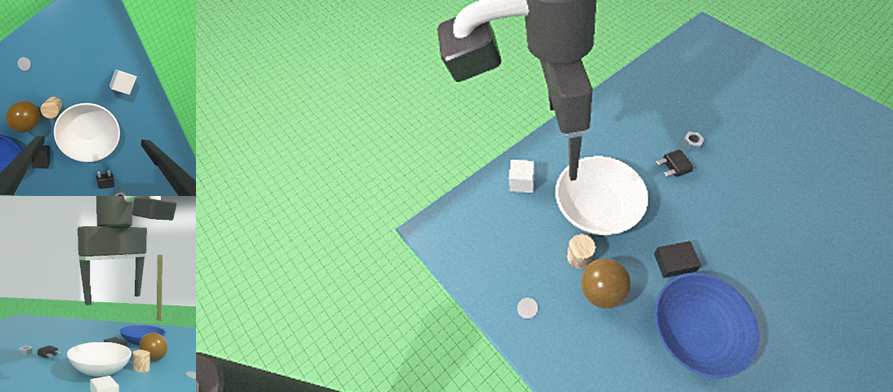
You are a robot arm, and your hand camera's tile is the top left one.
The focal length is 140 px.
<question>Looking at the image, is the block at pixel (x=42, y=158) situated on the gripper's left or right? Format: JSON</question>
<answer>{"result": "left"}</answer>
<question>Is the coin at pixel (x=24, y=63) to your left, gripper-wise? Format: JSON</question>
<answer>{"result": true}</answer>
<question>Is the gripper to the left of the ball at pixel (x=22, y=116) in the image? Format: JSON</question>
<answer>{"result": false}</answer>
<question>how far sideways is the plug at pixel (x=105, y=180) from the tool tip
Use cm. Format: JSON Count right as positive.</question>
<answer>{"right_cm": 3.6}</answer>
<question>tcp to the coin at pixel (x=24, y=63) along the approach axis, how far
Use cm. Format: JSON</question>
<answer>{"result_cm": 14.0}</answer>
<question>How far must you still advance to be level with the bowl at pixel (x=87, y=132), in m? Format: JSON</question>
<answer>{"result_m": 0.142}</answer>
